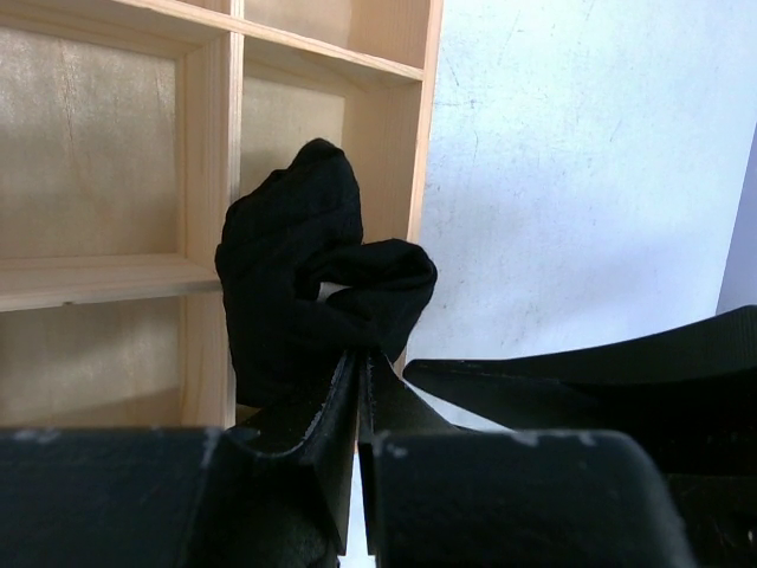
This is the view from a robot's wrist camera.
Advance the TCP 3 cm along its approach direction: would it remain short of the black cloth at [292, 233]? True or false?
False.

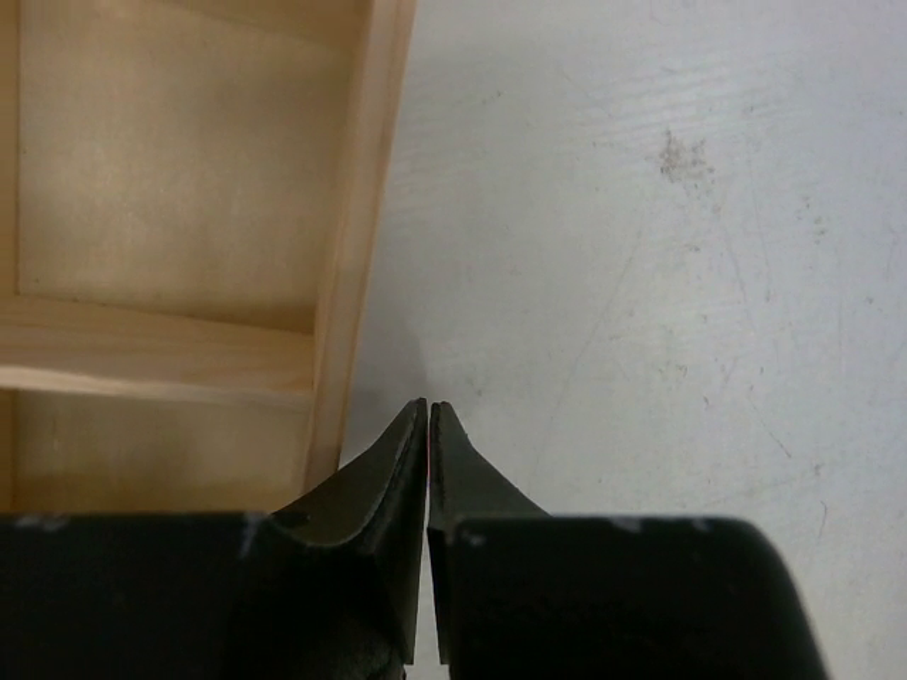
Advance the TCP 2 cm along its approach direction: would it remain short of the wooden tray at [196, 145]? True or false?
True.

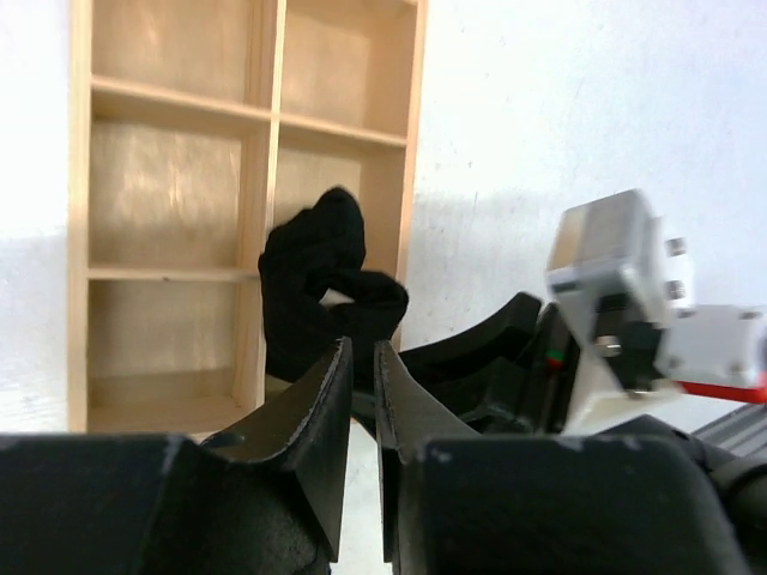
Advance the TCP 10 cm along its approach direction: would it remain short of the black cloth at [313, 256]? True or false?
False.

